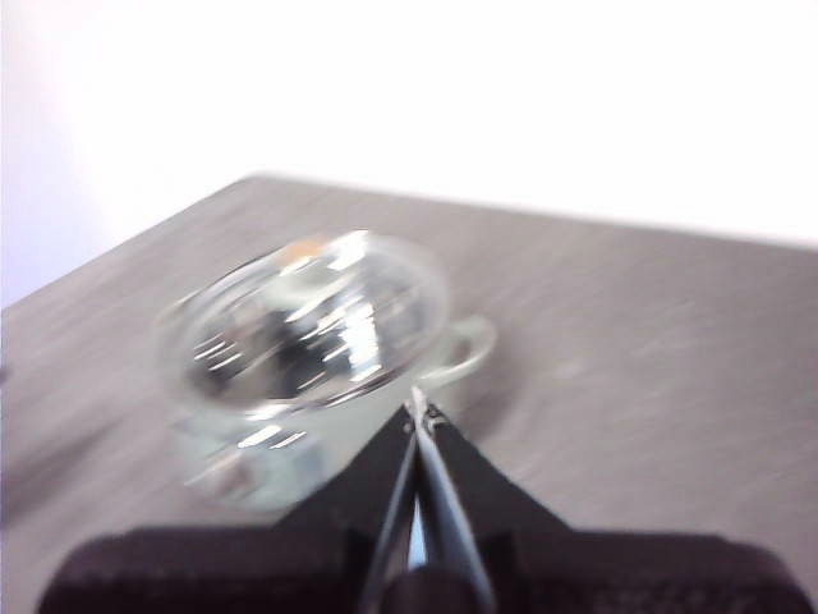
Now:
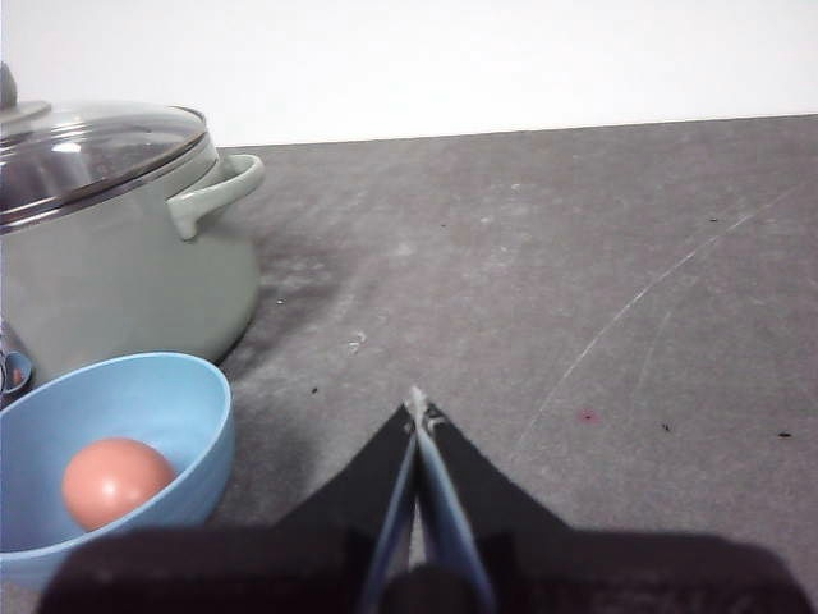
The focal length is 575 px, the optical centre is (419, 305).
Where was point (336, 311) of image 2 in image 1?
[514, 429]
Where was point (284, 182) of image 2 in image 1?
[467, 256]
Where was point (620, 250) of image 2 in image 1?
[767, 420]
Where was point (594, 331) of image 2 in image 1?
[729, 511]
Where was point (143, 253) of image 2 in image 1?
hidden
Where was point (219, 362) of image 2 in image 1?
hidden
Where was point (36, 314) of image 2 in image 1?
[338, 454]
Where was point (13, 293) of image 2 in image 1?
[328, 443]
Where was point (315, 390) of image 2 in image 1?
hidden
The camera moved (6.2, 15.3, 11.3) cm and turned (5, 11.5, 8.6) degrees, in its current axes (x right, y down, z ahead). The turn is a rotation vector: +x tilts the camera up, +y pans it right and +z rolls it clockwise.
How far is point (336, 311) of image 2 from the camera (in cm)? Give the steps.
In image 1: (514, 429)
Lens distortion: small
Without the rotation = (514, 429) rotated by (-5, -11.5, -8.6) degrees = (420, 473)
Parallax in y = 473 - 311 = 162 px
Pixels from centre = 473 - 305 = 168 px
Depth = (focal length * move down - pixels from centre * move ahead) / parallax = (575 * 15.3 - 168 * 11.3) / 162 = (8797.5 - 1898.4) / 162 = 6899.1 / 162 = 42.6 cm
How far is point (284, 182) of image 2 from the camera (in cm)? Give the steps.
In image 1: (467, 256)
Lens distortion: small
Without the rotation = (467, 256) rotated by (-5, -11.5, -8.6) degrees = (347, 308)
Parallax in y = 308 - 182 = 126 px
Pixels from centre = 308 - 305 = 3 px
Depth = (focal length * move down - pixels from centre * move ahead) / parallax = (575 * 15.3 - 3 * 11.3) / 126 = (8797.5 - 33.9) / 126 = 8763.6 / 126 = 69.6 cm
